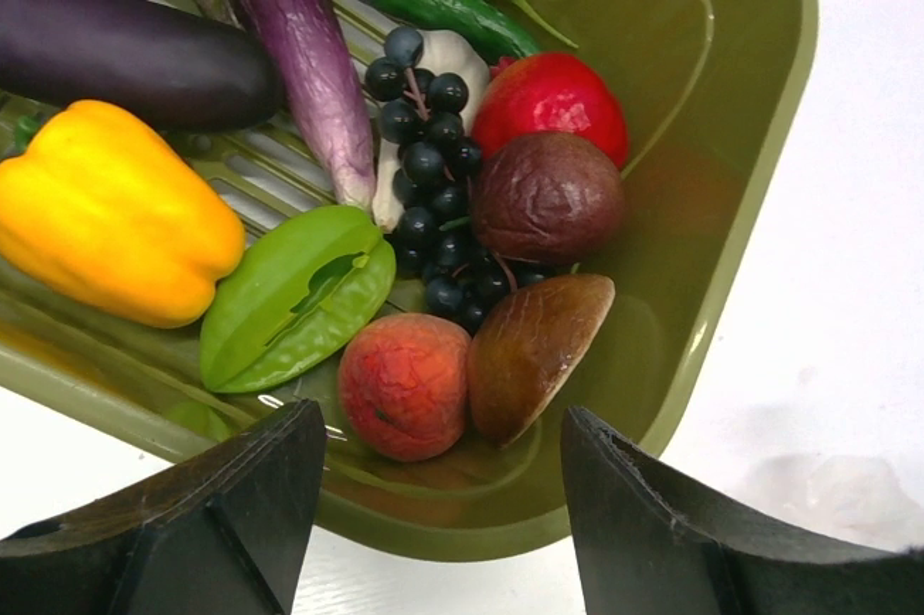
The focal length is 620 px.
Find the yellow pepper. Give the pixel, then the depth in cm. x=102, y=213, 22.1 centimeters
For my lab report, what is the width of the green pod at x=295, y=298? 5.5 centimeters
